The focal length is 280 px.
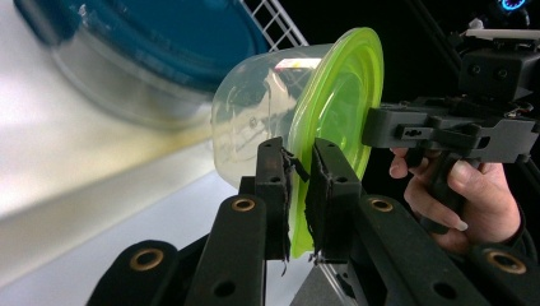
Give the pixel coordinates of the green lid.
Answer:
(338, 101)

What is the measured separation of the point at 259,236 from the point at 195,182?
0.40 m

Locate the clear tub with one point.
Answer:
[255, 120]

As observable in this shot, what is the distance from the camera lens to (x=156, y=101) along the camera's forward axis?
0.44 m

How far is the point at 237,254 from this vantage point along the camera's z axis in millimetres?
55

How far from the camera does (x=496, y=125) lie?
0.17 m

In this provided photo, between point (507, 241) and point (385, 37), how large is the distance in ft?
3.15

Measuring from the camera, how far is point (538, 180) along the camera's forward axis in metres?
0.91

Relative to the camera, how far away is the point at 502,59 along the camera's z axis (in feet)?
0.59

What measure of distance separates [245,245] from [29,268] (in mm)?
310

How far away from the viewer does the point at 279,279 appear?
457 millimetres

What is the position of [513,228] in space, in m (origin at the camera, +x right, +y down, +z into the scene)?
(0.201, 0.062, 0.226)

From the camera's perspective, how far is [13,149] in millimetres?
289

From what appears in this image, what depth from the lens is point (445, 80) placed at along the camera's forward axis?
3.141 ft

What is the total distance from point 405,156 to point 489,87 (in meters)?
0.07

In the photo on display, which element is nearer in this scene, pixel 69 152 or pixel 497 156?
pixel 497 156

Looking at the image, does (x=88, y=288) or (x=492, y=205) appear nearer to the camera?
(x=492, y=205)

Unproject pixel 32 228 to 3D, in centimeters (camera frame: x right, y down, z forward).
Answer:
(-23.4, 7.4, 27.0)

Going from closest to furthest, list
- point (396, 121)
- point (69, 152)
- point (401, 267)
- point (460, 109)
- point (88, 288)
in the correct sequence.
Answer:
point (401, 267), point (396, 121), point (460, 109), point (88, 288), point (69, 152)
